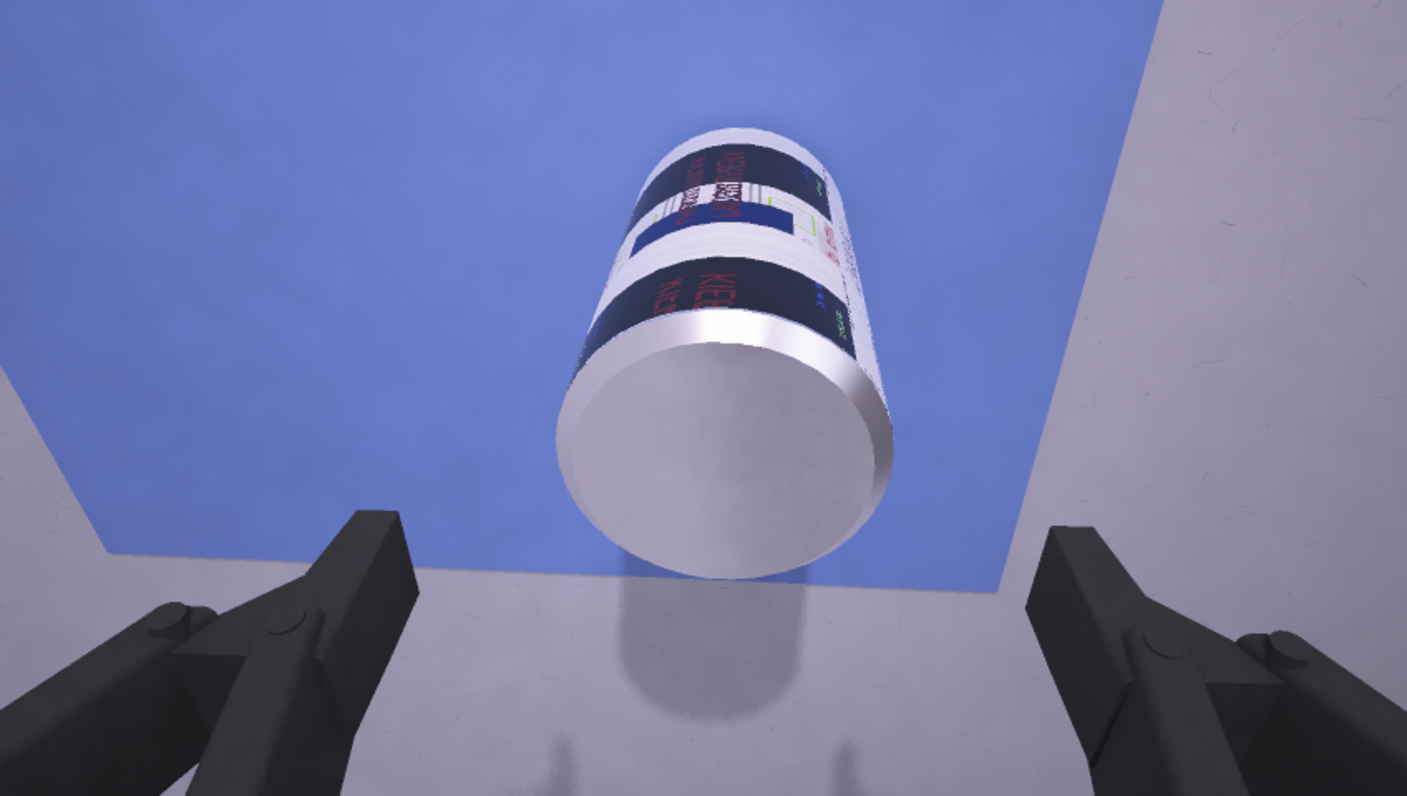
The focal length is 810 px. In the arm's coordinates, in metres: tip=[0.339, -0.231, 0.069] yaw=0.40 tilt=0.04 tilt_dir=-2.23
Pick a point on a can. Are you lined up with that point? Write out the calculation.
Can: at (730, 368)
Where the gripper would land: (727, 445)
Offset right in the picture ~ 0.000 m
Offset up in the picture ~ 0.017 m
Picture right, in the arm's axes = (cos(yaw), sin(yaw)) = (cos(0.40), sin(0.40)) = (0.921, 0.389)
Picture up, in the arm's axes = (-sin(yaw), cos(yaw)) = (-0.389, 0.921)
Move = offset right * picture right + offset up * picture up = 0.000 * (0.921, 0.389) + 0.017 * (-0.389, 0.921) = (-0.007, 0.016) m
Target = tip + move = (0.339, -0.231) + (-0.007, 0.016) = (0.332, -0.215) m
Distance to move = sqrt((-0.007)**2 + 0.016**2) = 0.017 m
Lined up (within 0.02 m)? 0.017 < 0.02, so yes
